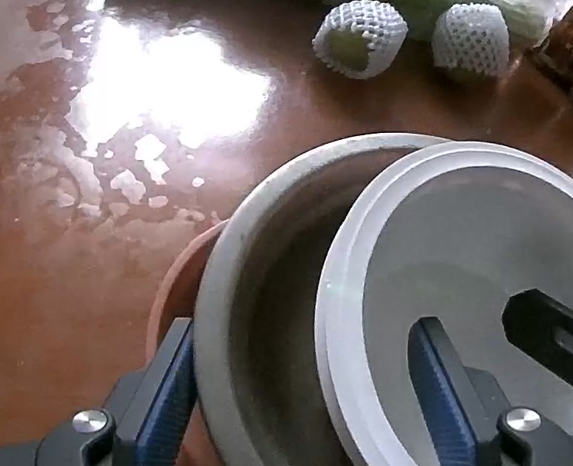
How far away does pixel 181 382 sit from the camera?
10.3 centimetres

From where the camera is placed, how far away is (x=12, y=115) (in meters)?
0.212

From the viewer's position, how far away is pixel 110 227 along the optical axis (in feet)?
0.633

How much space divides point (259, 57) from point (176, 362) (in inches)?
9.57

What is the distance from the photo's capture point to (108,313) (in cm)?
17.0

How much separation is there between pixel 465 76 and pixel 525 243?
23.4 cm

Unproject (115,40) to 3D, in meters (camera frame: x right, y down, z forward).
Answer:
(-0.110, -0.120, 0.271)

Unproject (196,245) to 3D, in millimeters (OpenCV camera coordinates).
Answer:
(-30, 4, 157)

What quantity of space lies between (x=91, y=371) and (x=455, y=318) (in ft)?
0.418

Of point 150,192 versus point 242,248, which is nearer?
point 242,248

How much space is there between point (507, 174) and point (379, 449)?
0.090 metres

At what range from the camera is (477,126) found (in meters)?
0.326

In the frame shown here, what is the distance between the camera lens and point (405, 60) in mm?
353

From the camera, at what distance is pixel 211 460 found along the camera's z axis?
0.116 meters

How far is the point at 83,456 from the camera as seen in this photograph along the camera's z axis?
0.071 metres

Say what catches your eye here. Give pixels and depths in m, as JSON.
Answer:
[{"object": "grey bowl", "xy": [231, 284], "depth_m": 0.121}, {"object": "white bowl", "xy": [500, 237], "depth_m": 0.146}, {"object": "round brown table", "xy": [22, 160], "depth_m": 0.198}, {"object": "orange-brown bowl", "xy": [177, 284], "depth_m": 0.147}]

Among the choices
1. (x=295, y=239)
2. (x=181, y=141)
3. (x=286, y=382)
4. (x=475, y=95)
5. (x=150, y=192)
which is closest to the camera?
(x=286, y=382)

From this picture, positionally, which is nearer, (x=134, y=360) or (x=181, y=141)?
(x=134, y=360)
